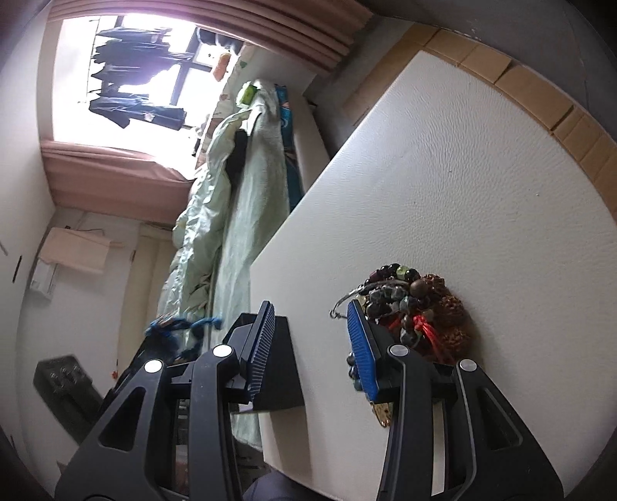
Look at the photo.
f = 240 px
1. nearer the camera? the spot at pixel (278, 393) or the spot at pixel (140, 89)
The spot at pixel (278, 393).
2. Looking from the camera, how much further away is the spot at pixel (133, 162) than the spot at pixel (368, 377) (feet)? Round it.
5 feet.
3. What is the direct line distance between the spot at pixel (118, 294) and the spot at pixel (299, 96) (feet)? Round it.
8 feet.
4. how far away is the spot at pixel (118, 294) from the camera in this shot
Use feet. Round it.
6 feet.
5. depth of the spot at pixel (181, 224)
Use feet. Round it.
5 feet.
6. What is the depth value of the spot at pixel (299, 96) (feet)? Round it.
5 feet.
